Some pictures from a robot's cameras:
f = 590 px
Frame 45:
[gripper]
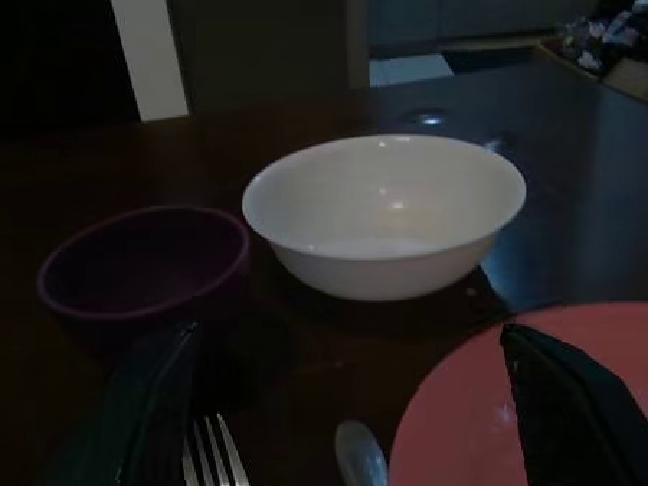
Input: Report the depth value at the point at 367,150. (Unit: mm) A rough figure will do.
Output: 403
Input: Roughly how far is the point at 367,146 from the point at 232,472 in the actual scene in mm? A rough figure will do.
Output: 244
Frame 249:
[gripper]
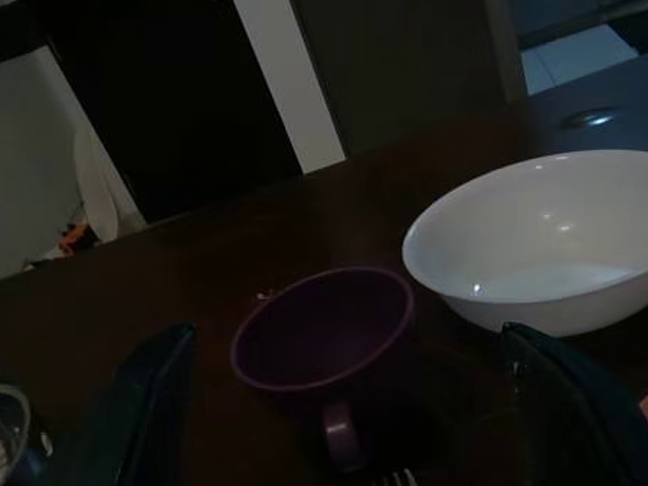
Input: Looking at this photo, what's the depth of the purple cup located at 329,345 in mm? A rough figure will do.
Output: 336
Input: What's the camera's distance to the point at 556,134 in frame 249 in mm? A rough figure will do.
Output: 533
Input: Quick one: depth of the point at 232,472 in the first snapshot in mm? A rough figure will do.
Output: 228
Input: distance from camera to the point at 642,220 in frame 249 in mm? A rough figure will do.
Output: 339
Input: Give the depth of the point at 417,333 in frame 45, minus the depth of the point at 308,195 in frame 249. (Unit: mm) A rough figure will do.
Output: -329
